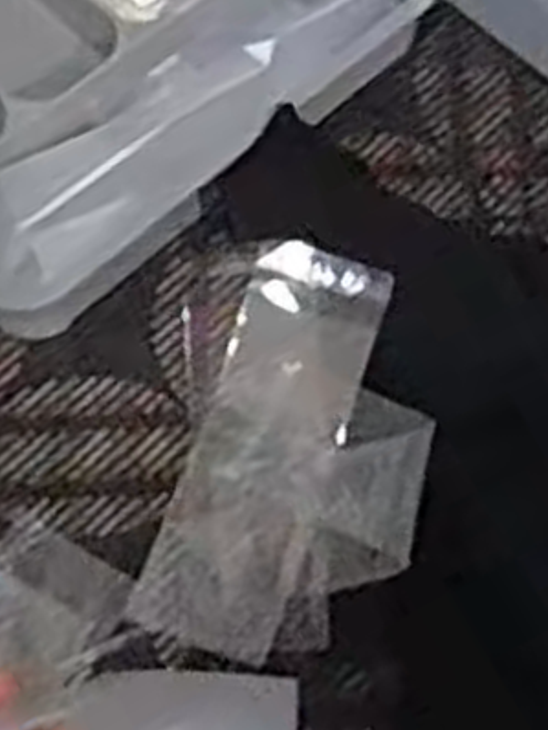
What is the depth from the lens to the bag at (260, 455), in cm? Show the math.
Edges: (332, 254), (252, 667)
Actual size across the view ≈ 20.4 cm
Size in the image = √((332 - 252)² + (667 - 254)²) = 421 px
Focal length ≈ 1450 px
Depth = focal length × actual size / size in the image = 1450 × 20.4 / 421 = 70.3 cm
